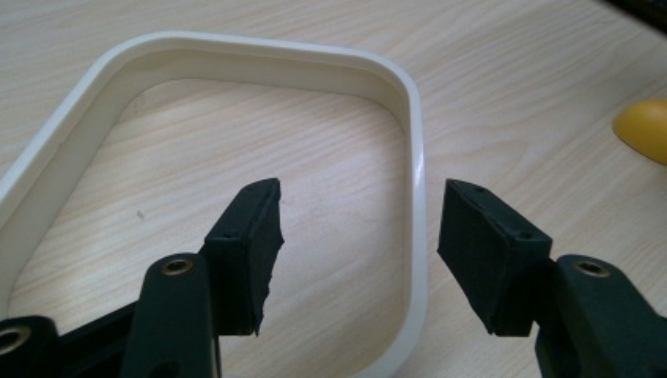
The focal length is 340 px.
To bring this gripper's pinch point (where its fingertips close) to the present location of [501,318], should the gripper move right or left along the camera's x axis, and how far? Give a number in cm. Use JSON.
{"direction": "right", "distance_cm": 2.8}

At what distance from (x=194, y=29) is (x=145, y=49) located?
0.071m

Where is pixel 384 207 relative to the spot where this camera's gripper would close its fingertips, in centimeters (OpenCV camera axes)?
(1.7, 0.2, 6.1)

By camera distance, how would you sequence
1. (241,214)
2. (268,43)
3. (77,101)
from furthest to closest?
(268,43) > (77,101) > (241,214)

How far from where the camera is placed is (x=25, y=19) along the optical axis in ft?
0.820

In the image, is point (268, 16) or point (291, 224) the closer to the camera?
point (291, 224)

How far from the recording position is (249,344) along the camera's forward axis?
0.137 meters

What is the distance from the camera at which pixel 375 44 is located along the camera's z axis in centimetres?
25.1

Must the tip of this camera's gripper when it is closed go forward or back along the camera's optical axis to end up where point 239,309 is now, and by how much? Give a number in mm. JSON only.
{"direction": "back", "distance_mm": 38}

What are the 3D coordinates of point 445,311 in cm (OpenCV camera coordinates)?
(4.9, 5.3, 14.8)

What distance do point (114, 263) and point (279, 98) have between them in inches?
5.04

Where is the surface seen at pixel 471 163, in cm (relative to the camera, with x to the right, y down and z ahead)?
(7.8, -1.5, 19.4)

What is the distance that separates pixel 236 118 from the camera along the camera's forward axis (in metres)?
0.204

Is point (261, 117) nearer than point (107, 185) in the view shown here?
No

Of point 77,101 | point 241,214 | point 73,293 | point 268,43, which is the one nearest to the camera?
point 241,214

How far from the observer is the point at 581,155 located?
7.90 inches

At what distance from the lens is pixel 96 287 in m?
0.147

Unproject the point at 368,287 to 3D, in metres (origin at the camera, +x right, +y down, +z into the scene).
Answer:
(0.016, 0.044, 0.152)

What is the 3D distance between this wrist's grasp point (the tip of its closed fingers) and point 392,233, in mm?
59

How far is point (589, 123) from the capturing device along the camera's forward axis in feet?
0.708

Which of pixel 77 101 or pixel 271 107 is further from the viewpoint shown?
pixel 271 107

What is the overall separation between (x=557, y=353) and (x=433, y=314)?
8.5 cm

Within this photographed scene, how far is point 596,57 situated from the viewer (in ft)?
0.837

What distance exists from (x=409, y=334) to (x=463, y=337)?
43 millimetres

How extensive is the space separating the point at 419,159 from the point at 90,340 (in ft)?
0.426

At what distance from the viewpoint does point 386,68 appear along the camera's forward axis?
0.189m

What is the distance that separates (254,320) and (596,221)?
184 mm
